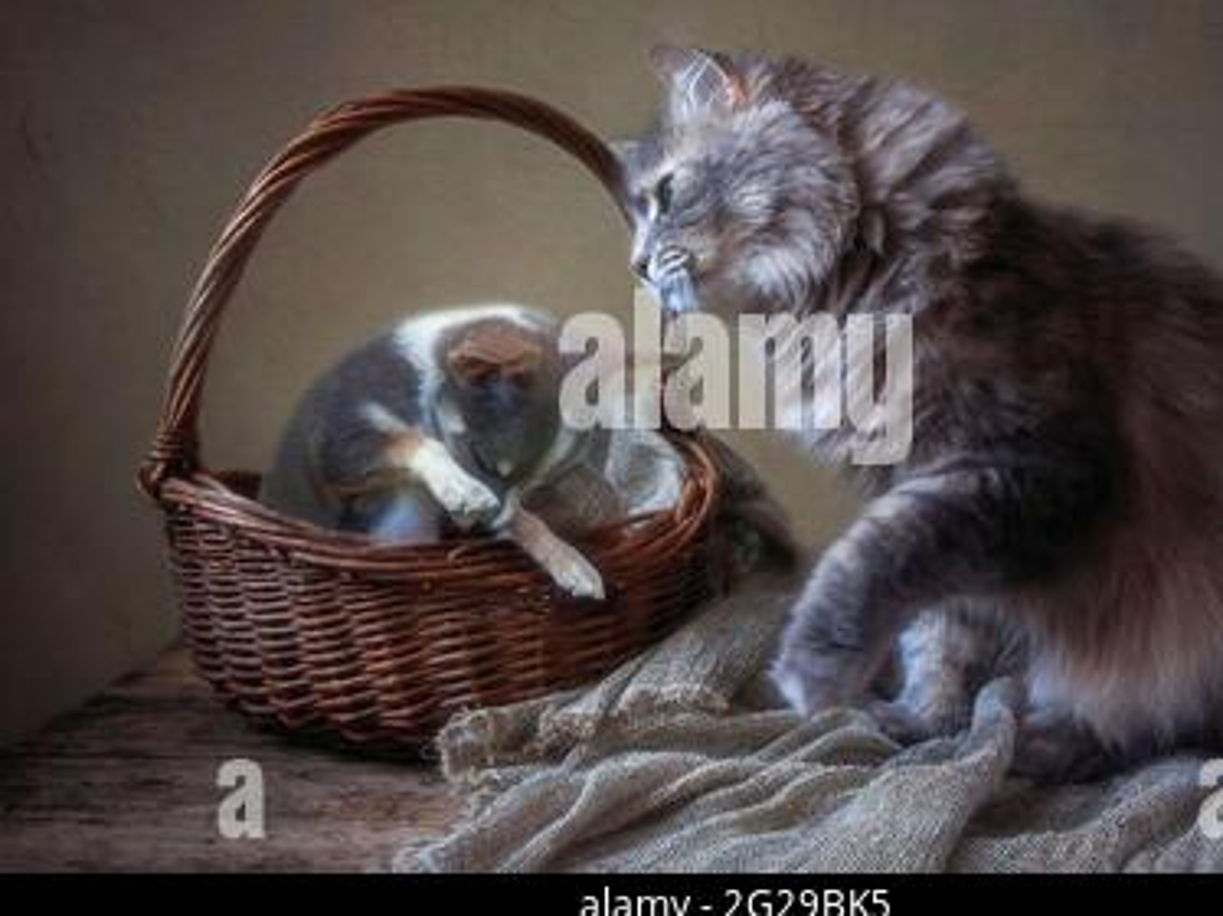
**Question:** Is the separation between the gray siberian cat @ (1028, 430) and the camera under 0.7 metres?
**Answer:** No

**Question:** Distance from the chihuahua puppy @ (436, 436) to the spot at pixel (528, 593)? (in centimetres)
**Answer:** About 9.7 centimetres apart.

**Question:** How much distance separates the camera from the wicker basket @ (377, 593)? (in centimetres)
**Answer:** Close to 104.8 centimetres.

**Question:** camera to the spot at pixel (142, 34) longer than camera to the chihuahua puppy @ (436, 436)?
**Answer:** Yes

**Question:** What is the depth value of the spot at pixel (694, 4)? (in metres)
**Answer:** Estimated at 1.420 metres.

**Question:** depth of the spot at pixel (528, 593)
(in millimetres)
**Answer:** I'd say 1069 millimetres.

